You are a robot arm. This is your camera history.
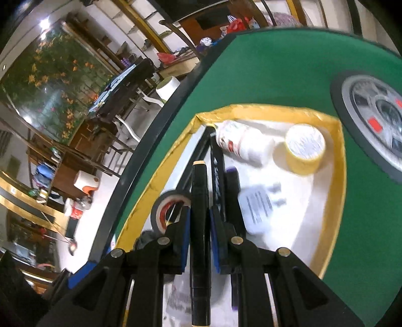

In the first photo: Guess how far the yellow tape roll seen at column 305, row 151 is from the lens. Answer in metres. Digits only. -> 0.109
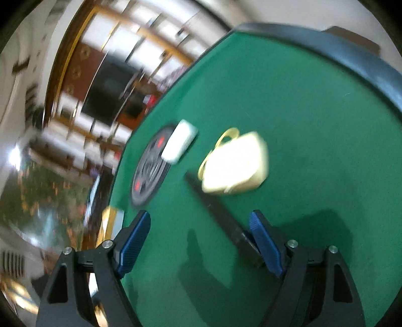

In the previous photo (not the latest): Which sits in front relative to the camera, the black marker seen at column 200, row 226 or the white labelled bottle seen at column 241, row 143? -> black marker
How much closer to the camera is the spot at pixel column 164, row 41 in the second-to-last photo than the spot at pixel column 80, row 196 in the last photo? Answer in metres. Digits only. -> 0.622
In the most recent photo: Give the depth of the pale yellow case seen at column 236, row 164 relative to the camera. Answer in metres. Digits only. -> 0.131
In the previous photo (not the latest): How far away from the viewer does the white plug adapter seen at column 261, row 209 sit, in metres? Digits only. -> 0.114
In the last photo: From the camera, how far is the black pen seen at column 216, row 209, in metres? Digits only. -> 0.146
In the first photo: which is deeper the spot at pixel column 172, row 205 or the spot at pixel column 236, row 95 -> spot at pixel column 236, row 95
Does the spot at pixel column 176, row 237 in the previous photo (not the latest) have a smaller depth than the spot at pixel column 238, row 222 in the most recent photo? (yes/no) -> yes
